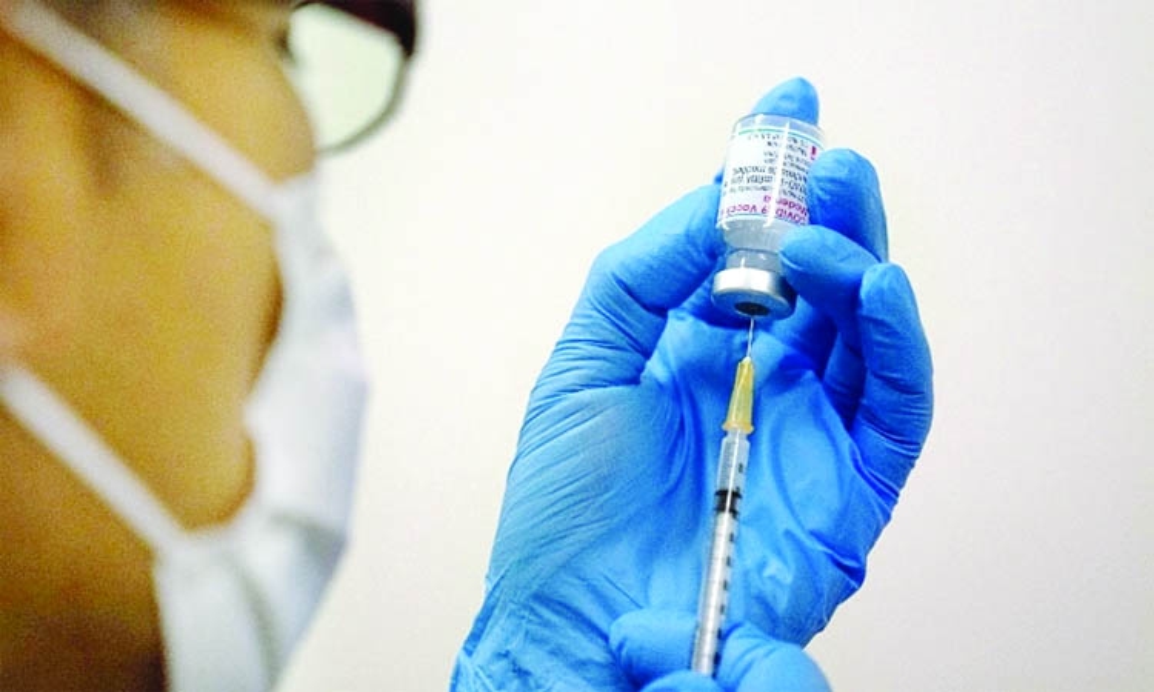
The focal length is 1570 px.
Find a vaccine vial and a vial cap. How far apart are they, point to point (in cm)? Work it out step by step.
Vaccine vial: at (762, 211), depth ~ 36.8 cm
Vial cap: at (753, 292), depth ~ 36.8 cm
Gap across the image ~ 1.9 cm
Depth gap = 36.8 - 36.8 = 0.0 cm
Distance = sqrt(gap across the image**2 + depth gap**2) = sqrt(1.9**2 + 0.0**2) = 1.9 cm
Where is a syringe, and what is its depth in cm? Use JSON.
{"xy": [727, 517], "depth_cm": 37.7}
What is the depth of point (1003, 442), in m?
0.448
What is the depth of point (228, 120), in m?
0.284
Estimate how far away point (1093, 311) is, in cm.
45.1
